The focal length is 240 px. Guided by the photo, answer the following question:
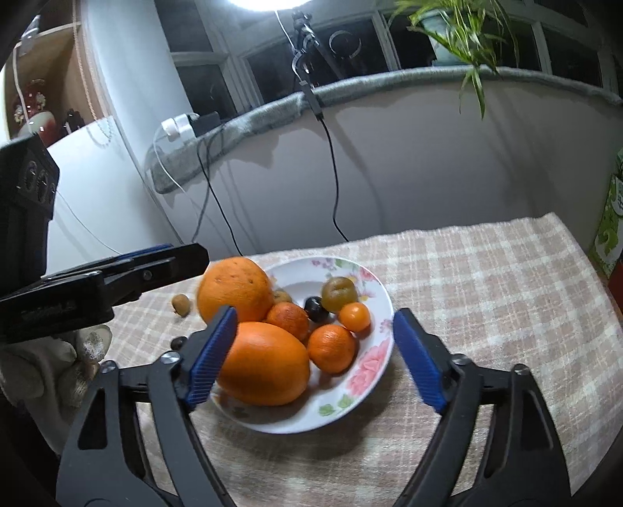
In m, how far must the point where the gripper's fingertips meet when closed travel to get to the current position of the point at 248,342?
0.053

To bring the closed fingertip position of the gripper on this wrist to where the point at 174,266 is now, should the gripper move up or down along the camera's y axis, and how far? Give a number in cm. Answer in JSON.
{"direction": "up", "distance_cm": 2.6}

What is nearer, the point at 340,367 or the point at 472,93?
the point at 340,367

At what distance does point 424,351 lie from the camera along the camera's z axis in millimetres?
73

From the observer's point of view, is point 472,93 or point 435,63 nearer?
point 472,93

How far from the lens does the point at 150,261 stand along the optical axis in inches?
4.04

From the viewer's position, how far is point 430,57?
2.278 ft

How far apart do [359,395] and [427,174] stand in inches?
14.50

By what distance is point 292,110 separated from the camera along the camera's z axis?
1.132ft

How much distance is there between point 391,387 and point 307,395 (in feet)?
0.211

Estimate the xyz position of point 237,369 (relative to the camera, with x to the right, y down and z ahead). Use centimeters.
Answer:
(-4.8, 7.8, 13.4)

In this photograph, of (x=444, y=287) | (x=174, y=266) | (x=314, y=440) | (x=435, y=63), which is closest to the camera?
(x=174, y=266)

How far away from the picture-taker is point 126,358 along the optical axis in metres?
0.254

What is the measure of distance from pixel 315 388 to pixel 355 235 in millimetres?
360

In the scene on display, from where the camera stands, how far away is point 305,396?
158 millimetres

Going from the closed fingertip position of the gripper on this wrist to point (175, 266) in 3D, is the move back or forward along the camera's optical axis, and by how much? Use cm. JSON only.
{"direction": "back", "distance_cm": 1.9}

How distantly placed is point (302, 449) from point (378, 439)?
0.056 metres

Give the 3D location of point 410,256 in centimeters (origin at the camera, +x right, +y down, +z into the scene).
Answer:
(11.0, 1.0, 25.6)

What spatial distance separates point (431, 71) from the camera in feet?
0.844

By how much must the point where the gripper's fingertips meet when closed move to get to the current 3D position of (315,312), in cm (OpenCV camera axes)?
(0.1, 2.1, 7.8)

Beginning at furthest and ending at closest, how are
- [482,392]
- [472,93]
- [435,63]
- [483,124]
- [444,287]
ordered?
1. [435,63]
2. [483,124]
3. [472,93]
4. [444,287]
5. [482,392]

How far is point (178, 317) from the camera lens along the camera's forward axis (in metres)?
0.298

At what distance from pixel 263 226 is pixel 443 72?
1.535 feet

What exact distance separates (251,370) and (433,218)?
0.417m

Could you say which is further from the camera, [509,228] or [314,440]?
[509,228]

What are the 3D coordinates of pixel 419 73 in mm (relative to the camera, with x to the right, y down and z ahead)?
(159, -259, 265)

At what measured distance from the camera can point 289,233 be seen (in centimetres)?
52.3
